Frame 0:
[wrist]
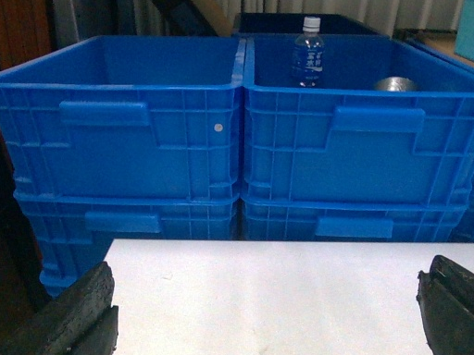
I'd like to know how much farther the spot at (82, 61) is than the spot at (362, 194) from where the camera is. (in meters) 0.194 metres.
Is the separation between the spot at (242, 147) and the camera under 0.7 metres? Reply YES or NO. YES.
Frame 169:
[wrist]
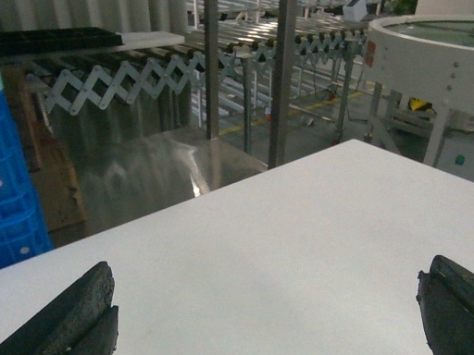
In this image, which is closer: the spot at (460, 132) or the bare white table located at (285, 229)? The bare white table located at (285, 229).
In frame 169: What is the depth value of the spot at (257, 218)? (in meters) 0.600 metres.
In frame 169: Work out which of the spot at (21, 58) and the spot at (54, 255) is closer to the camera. The spot at (54, 255).
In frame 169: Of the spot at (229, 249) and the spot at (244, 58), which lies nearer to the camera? The spot at (229, 249).
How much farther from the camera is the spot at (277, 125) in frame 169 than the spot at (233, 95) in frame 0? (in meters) 0.730 metres.
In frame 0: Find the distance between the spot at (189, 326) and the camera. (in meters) 0.388 metres.
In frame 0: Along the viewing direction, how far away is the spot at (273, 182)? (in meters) 0.493 metres.
